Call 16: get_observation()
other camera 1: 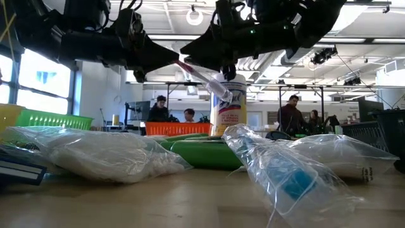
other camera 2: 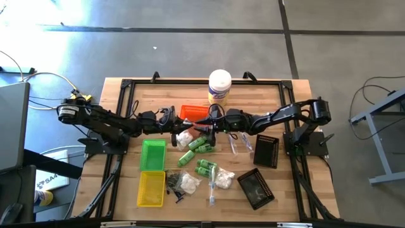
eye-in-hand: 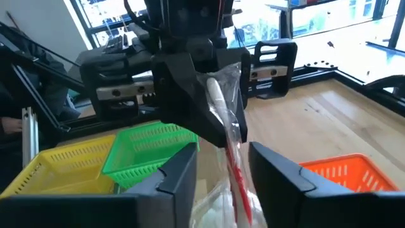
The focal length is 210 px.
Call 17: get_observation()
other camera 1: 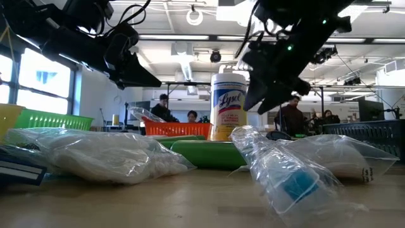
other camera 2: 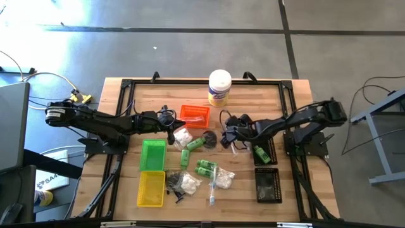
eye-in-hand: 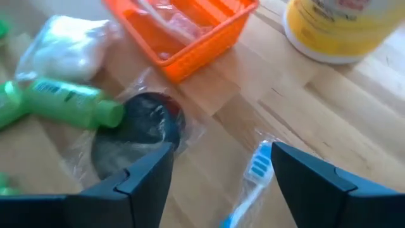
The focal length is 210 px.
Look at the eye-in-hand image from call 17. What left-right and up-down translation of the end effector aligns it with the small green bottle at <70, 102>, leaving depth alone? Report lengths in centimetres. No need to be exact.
left: 13 cm / up: 0 cm

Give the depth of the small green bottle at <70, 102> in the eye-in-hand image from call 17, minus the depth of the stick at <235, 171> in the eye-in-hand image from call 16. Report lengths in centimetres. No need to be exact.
7 cm

